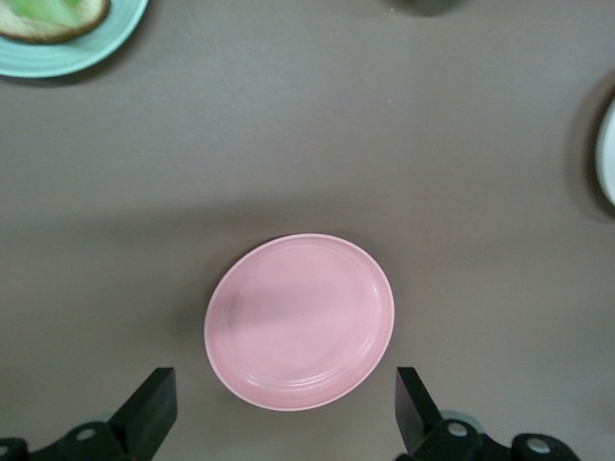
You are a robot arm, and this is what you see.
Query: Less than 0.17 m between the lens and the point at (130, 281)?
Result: no
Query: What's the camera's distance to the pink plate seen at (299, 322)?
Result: about 0.402 m
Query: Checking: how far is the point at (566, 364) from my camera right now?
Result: about 0.519 m
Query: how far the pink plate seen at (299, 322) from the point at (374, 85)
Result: about 0.254 m
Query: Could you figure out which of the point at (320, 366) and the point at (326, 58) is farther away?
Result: the point at (320, 366)
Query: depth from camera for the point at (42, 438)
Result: about 0.366 m
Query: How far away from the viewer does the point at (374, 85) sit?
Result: about 0.363 m
